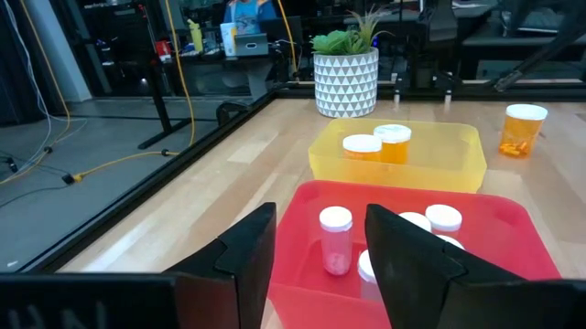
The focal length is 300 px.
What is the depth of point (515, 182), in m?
0.369
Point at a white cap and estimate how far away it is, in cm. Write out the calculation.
Pixel: (334, 215)
Opposite edges: (320, 219), (352, 219)
Size in pixels = 352 − 320 = 32 px
True size ≈ 2.6 cm
Distance = focal length × true size ÷ size in pixels = 300 × 2.6 ÷ 32 = 24.4 cm
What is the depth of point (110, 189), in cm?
202.2
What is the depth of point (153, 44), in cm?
211.4
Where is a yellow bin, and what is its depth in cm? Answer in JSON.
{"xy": [428, 172], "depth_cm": 29.3}
